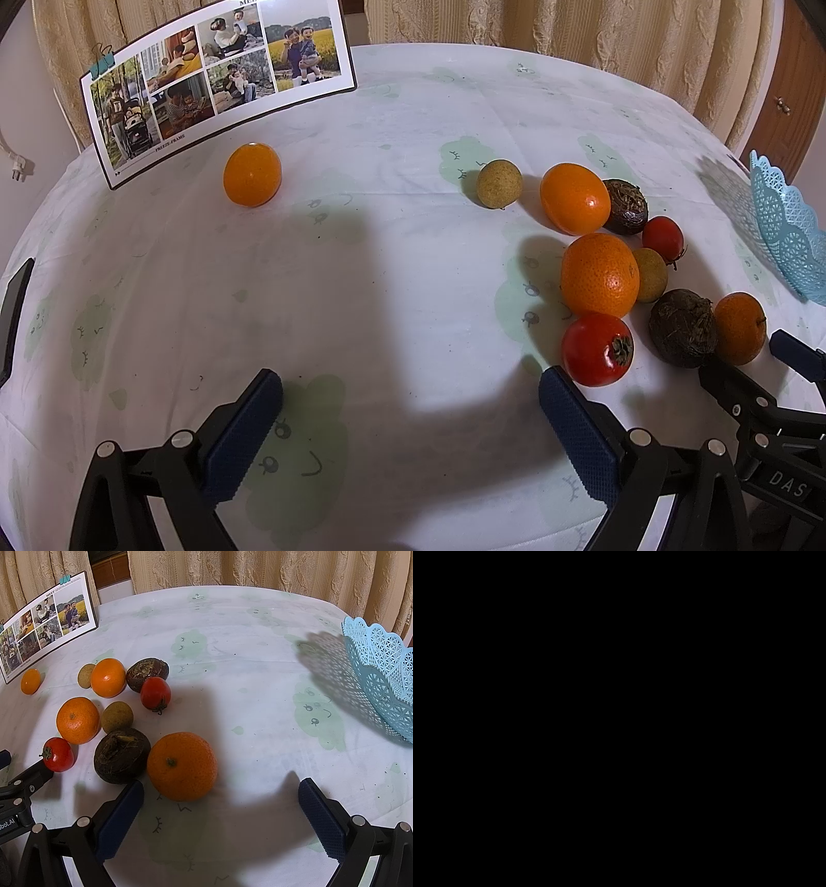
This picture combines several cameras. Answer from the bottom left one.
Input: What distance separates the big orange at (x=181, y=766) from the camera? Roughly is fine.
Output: Roughly 9 cm from the viewpoint.
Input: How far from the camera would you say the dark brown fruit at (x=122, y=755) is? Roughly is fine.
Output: It's 11 cm away.
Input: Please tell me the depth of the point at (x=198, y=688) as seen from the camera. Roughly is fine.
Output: The point at (x=198, y=688) sits about 17 cm away.
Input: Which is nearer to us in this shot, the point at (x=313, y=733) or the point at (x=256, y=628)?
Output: The point at (x=313, y=733), by the look of it.
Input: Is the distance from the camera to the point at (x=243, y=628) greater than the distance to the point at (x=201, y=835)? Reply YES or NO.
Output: YES.
